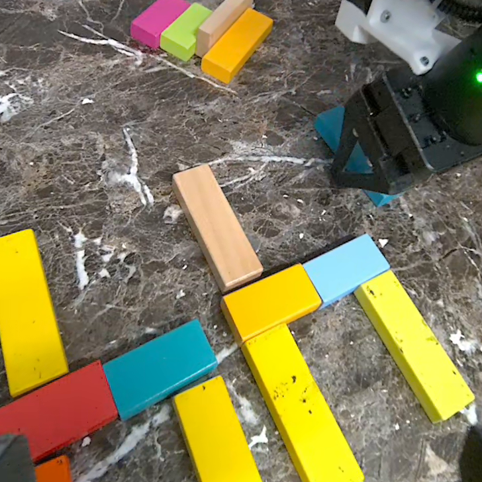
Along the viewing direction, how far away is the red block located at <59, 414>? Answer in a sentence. From where the picture was taken, the red block located at <59, 414> is about 23.2cm away.
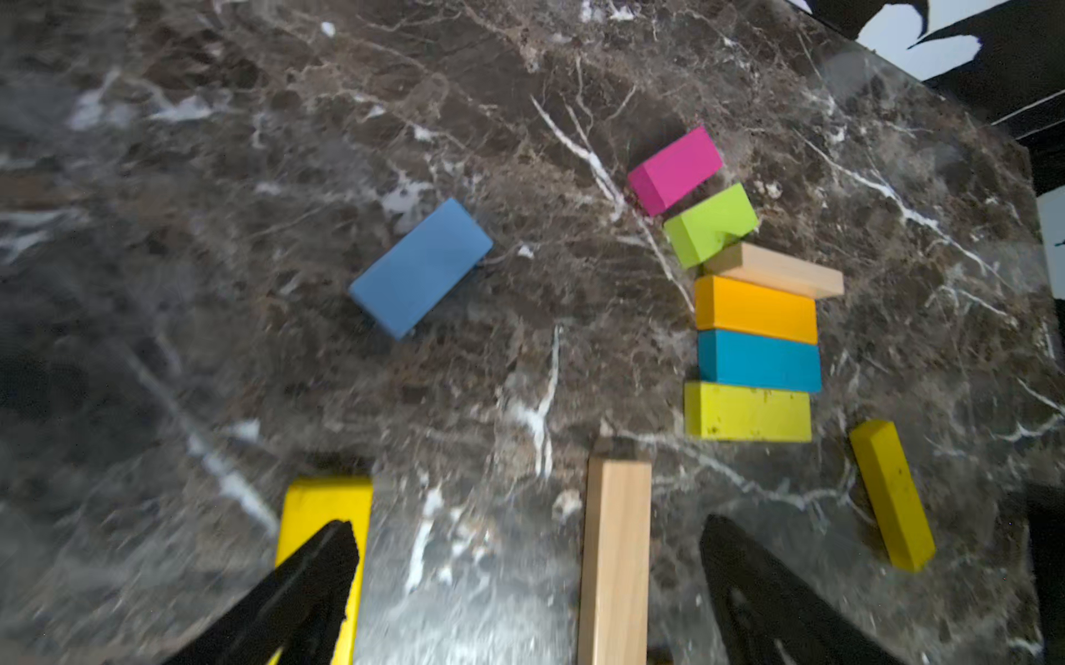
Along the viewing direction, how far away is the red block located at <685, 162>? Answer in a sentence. From where the picture was taken, the red block located at <685, 162> is about 22.9cm away.
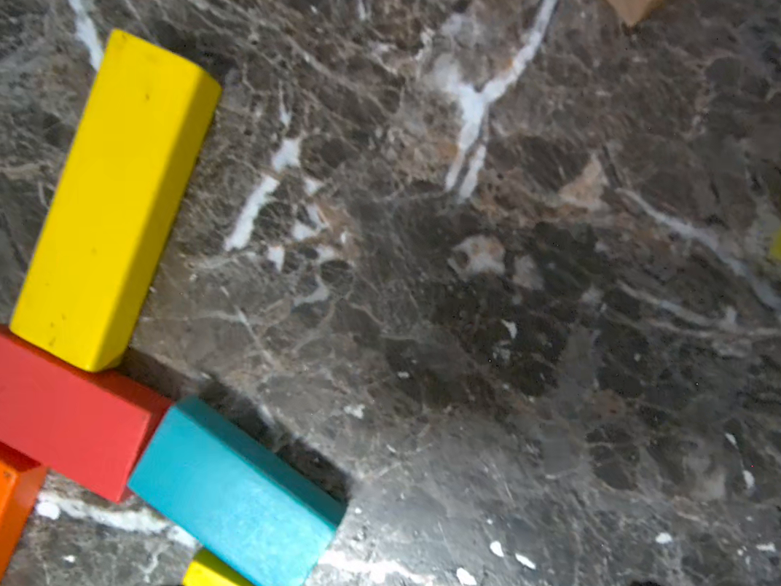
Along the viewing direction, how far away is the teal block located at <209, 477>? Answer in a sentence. From where the picture was taken, the teal block located at <209, 477> is about 14.5cm away.
